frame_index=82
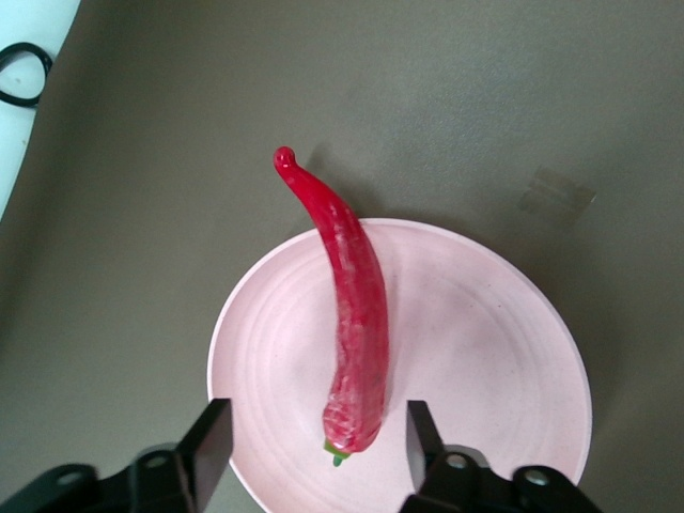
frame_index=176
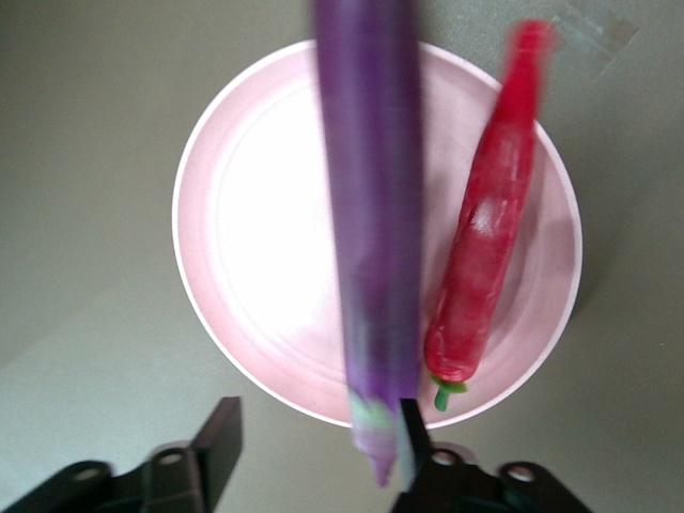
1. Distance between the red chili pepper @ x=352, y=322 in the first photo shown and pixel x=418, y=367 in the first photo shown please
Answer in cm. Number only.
4.4
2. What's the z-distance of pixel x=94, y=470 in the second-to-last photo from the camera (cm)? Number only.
10.8
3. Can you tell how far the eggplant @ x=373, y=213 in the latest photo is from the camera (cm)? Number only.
15.7
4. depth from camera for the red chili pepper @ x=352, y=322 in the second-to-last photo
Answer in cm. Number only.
21.3
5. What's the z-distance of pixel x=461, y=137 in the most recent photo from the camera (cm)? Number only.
17.9
